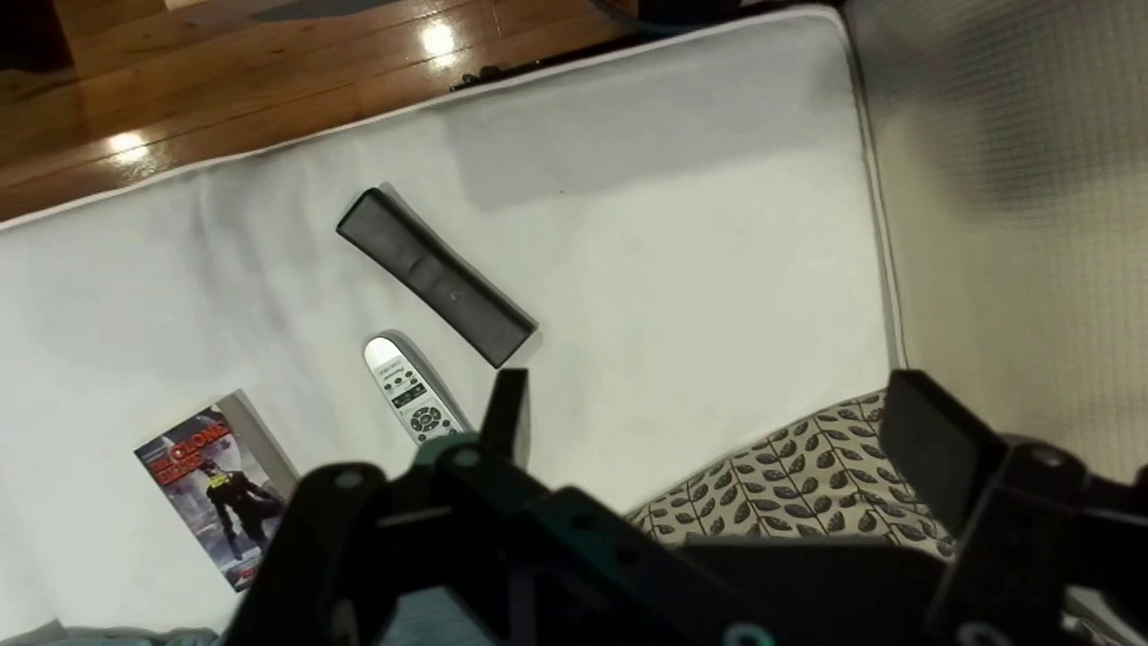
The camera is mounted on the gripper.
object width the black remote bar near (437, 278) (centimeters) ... 5.1
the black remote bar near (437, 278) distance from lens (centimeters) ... 58.5
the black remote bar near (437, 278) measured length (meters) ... 0.193
